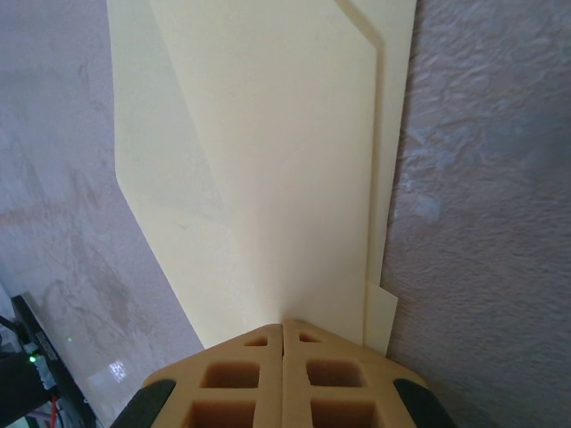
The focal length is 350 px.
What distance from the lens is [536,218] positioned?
49mm

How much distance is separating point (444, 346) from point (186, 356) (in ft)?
0.365

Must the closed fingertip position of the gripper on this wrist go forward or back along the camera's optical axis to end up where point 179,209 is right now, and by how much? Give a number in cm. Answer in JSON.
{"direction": "forward", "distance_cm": 2.0}

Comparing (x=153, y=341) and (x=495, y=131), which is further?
(x=153, y=341)

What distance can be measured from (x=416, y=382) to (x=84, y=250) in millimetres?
191

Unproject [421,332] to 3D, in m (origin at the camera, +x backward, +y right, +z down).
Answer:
(-0.067, 0.026, 0.023)

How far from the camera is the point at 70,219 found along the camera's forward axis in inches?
7.77

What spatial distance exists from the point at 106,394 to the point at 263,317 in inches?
9.57

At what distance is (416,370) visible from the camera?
0.231 ft

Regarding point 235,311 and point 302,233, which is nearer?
point 302,233

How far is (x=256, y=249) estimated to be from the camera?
0.092m

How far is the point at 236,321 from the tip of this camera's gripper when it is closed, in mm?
23

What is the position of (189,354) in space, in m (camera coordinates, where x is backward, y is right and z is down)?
(-0.142, -0.038, 0.058)

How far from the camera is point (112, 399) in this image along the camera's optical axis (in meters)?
0.261

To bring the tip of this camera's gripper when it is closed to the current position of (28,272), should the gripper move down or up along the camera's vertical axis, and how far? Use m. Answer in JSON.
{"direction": "down", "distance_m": 0.027}

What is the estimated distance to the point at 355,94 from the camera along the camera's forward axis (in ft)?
0.198

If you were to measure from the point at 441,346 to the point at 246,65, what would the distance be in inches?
2.69

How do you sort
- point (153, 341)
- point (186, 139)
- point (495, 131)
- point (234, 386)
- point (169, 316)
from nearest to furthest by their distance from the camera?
point (495, 131) < point (234, 386) < point (186, 139) < point (169, 316) < point (153, 341)

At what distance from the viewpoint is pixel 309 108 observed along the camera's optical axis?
67 mm

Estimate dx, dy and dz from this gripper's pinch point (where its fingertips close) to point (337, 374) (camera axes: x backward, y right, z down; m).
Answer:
(0.021, 0.011, 0.000)

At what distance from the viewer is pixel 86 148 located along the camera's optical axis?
15.1 cm

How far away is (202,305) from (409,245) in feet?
0.269

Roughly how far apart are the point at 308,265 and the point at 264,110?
36 millimetres

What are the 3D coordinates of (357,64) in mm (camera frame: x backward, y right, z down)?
(-59, 12, -25)

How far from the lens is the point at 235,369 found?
7.2 centimetres

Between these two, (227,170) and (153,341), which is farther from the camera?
(153,341)

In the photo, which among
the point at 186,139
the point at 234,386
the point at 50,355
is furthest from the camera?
the point at 50,355
